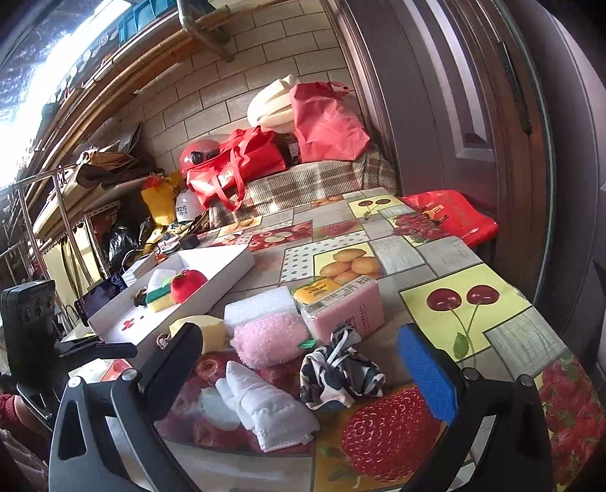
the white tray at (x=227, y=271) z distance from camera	379 mm.
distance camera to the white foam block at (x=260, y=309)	274 mm.
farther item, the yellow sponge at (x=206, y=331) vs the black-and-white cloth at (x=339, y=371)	The yellow sponge.
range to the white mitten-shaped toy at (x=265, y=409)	129 mm.
